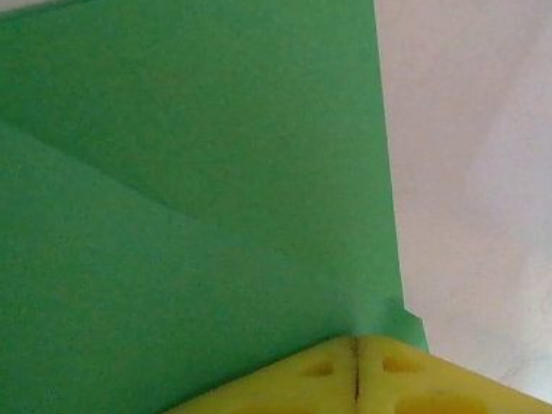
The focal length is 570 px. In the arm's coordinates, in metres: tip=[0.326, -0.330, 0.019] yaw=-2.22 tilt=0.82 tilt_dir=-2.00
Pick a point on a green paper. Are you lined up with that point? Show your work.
Green paper: pixel (159, 228)
Where the gripper would land if it went straight down: (351, 362)
Error right in the image ≈ -0.030 m
Error up in the image ≈ 0.035 m
Image right, in the arm's axes = (cos(yaw), sin(yaw)) = (cos(-2.22), sin(-2.22)) = (-0.605, -0.797)
Image up, in the arm's axes = (-sin(yaw), cos(yaw)) = (0.797, -0.605)
Move = error right × image right + error up × image up = -0.030 × (-0.605, -0.797) + 0.035 × (0.797, -0.605) = (0.046, 0.003) m
Goal = tip + move = (0.326, -0.330) + (0.046, 0.003) = (0.372, -0.327) m
Length of the move = √(0.046² + 0.003²) = 0.046 m
Lined up (within 0.02 m)? 0.046 ≥ 0.02, so no
